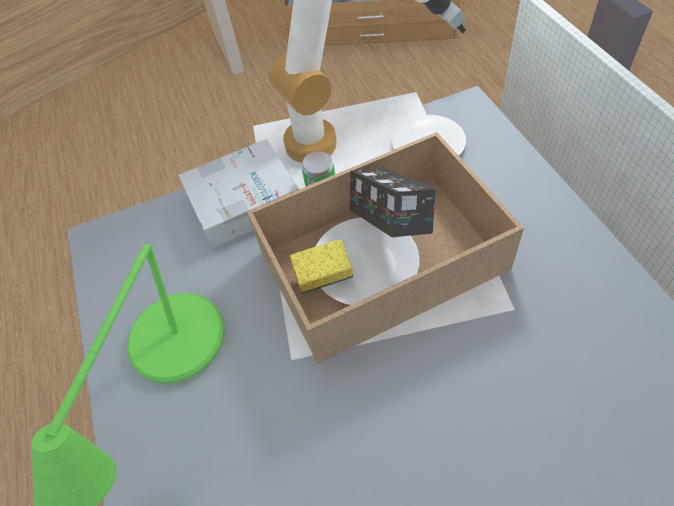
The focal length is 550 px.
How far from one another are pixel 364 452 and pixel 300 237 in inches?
16.47

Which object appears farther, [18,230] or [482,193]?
[18,230]

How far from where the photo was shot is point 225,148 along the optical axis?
8.358ft

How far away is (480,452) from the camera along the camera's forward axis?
799 millimetres

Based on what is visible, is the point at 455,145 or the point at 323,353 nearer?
the point at 323,353

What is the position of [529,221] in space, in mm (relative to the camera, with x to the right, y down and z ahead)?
(361, -59, 1029)

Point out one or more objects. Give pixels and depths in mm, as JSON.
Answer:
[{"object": "sponge", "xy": [321, 266], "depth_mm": 935}, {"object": "box", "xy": [393, 201], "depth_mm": 825}, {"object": "plate", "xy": [371, 260], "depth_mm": 1002}]

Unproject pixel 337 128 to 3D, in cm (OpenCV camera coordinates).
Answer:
(0.1, -27.7, 122.3)

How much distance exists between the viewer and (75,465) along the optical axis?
628 mm

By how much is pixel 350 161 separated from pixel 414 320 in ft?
1.31

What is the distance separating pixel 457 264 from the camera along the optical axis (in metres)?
0.86

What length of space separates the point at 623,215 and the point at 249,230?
0.73m

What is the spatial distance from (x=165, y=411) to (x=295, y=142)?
0.59 m

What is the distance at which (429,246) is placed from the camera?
101.2 centimetres

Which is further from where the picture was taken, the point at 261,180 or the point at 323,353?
the point at 261,180

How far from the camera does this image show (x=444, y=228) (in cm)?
103.3

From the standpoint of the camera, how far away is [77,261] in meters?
1.07

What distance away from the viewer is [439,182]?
108.3cm
